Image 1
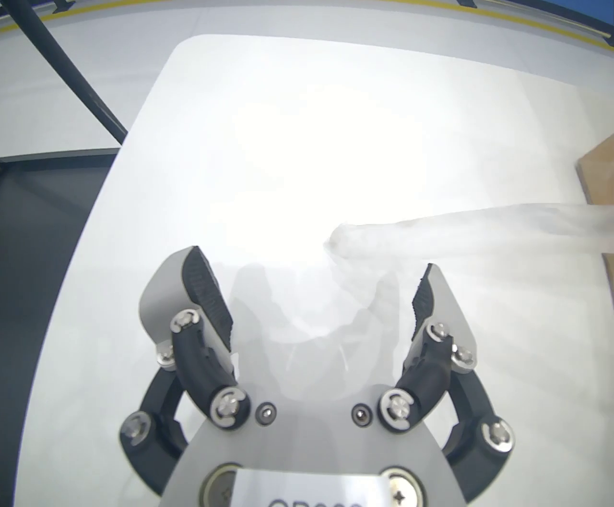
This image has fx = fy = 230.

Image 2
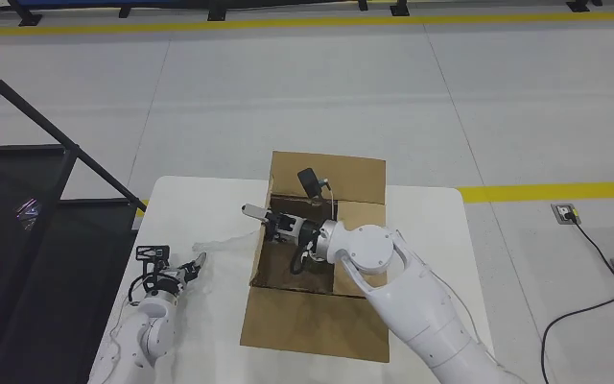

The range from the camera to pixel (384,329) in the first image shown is 14.6 cm.
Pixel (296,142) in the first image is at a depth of 19.2 cm.
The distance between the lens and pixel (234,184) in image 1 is 17.7 cm.
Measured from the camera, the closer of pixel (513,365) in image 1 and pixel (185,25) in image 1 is pixel (513,365) in image 1.
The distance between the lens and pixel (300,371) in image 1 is 13.6 cm.
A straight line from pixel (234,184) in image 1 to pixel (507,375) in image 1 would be 23.1 cm long.
